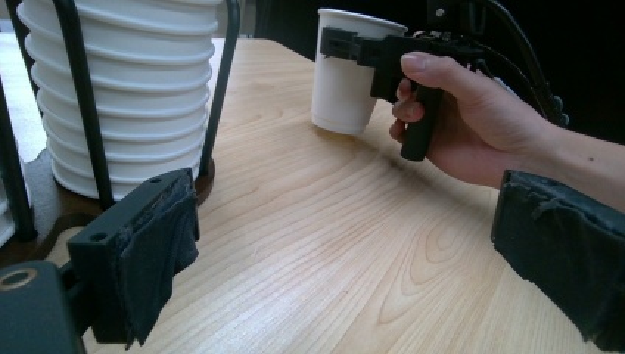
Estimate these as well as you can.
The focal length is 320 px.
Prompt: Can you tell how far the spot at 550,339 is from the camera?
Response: Estimated at 8.1 in.

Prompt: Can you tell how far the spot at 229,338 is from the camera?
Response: Estimated at 6.1 in.

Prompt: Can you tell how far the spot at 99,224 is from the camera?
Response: Estimated at 2.5 in.

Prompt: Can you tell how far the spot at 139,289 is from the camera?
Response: Estimated at 2.6 in.

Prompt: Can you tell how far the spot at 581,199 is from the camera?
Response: Estimated at 2.9 in.

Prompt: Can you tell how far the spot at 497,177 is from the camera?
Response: Estimated at 10.6 in.

